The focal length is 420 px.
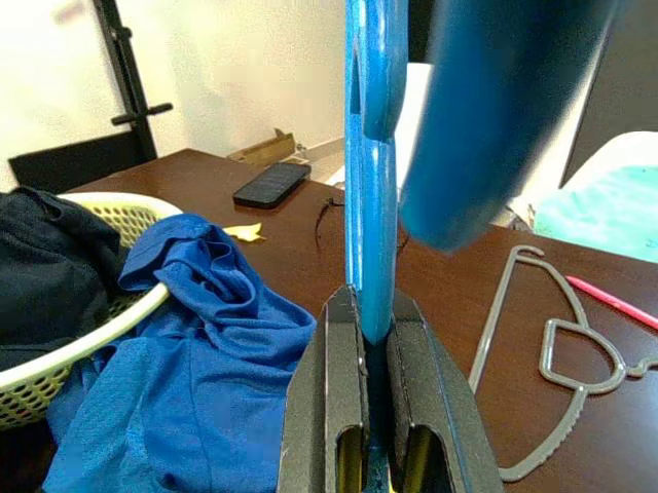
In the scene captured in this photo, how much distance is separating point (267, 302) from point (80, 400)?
0.17 metres

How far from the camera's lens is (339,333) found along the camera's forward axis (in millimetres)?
80

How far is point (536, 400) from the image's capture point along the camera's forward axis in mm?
312

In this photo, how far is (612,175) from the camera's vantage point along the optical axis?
72.6 cm

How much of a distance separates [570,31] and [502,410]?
304 mm

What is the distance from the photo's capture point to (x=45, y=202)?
0.37 m

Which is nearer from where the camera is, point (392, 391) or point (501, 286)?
point (392, 391)

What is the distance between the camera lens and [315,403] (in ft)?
0.23

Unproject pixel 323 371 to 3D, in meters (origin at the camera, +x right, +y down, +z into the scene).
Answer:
(-0.001, 0.024, 0.075)

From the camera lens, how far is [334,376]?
0.07 meters

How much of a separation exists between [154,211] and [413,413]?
0.42 m

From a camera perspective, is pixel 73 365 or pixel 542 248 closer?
pixel 73 365

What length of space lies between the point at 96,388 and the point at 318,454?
250 mm

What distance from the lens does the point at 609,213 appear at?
2.140ft

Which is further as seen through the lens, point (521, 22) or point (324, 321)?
point (324, 321)

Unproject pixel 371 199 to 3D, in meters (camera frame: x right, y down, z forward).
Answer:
(0.008, -0.008, 0.077)

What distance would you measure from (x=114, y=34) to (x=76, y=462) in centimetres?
121.2

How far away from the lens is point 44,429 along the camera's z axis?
11.82 inches

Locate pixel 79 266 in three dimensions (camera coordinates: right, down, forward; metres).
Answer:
(-0.216, 0.022, 0.355)

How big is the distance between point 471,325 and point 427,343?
13.18 inches

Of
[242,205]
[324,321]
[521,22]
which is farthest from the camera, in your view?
[242,205]

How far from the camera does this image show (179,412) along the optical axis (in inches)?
9.82

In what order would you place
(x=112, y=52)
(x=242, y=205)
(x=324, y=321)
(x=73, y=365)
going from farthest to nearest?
(x=112, y=52), (x=242, y=205), (x=73, y=365), (x=324, y=321)
